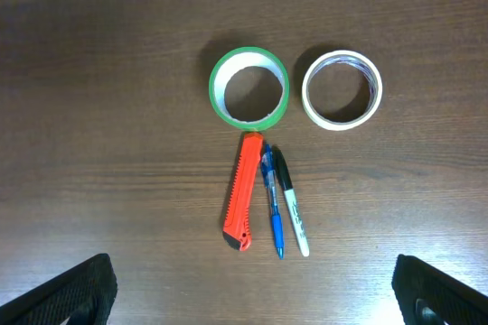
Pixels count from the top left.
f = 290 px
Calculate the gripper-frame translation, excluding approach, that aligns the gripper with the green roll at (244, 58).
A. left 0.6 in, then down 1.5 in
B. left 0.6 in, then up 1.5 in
B. left 0.6 in, then up 1.5 in
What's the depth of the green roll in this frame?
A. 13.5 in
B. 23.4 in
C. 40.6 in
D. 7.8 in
A. 13.5 in
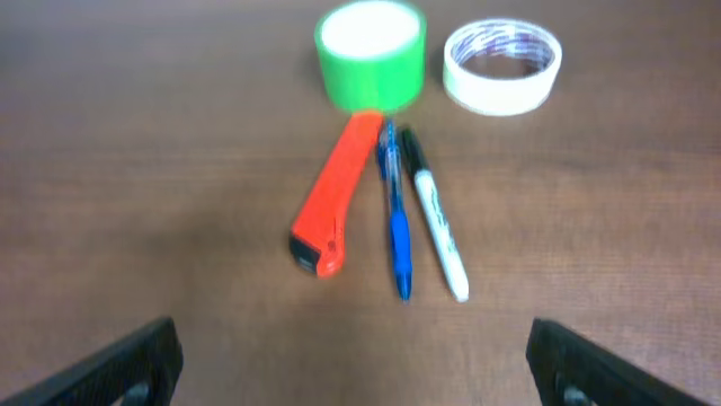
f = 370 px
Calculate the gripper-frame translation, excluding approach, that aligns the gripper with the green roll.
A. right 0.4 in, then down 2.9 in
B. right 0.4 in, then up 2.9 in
B. right 0.4 in, then up 2.9 in
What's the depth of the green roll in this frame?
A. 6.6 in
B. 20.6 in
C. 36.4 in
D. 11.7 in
D. 11.7 in
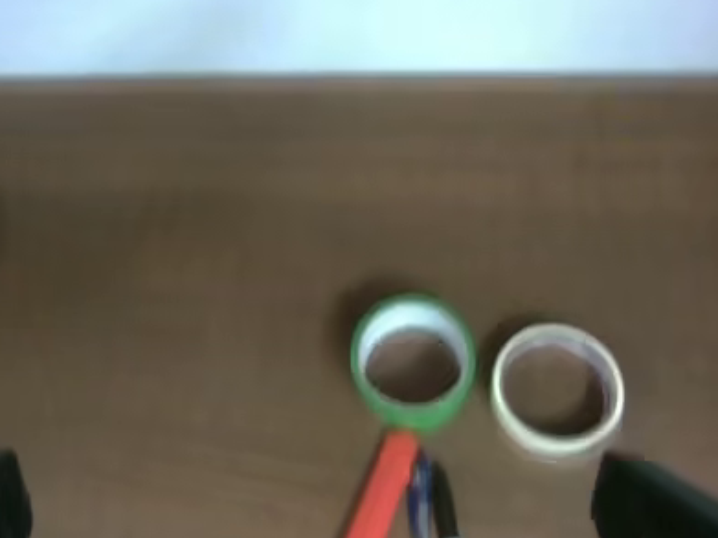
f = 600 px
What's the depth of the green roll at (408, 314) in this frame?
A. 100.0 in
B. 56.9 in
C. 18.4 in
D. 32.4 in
C. 18.4 in
